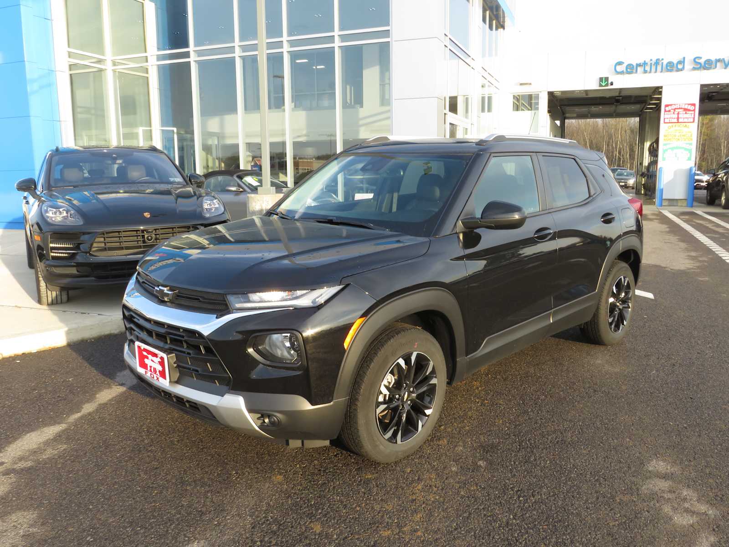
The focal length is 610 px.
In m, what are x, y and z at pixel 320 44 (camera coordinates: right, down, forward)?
(-1.09, -5.60, 14.98)

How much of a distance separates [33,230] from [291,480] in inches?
170

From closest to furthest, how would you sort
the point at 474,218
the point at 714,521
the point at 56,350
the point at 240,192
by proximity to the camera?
the point at 714,521 → the point at 474,218 → the point at 56,350 → the point at 240,192

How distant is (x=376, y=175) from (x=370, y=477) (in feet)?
6.25

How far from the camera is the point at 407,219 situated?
352 centimetres

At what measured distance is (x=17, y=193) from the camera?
46.0 ft

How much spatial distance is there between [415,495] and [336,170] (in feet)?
7.66

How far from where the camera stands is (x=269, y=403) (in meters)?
2.66

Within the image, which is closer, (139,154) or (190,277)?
(190,277)

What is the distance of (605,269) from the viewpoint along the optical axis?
473 centimetres

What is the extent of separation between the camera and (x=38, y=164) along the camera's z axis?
1407cm

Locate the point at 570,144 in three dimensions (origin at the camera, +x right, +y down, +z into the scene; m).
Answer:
(1.64, -1.03, 4.88)

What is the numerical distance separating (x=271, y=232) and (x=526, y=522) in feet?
6.58

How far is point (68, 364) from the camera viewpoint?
185 inches

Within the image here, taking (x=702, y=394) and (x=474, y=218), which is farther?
(x=702, y=394)

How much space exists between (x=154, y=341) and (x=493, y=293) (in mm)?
1866

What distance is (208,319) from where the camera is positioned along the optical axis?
2.73m

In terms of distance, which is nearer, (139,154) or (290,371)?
(290,371)

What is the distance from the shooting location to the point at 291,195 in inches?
174

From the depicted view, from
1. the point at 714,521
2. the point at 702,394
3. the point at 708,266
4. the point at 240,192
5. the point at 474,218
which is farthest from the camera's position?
the point at 240,192

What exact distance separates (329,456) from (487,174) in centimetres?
190

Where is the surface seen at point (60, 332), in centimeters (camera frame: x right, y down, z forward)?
(-258, 50, 520)

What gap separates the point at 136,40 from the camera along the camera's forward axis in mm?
16859
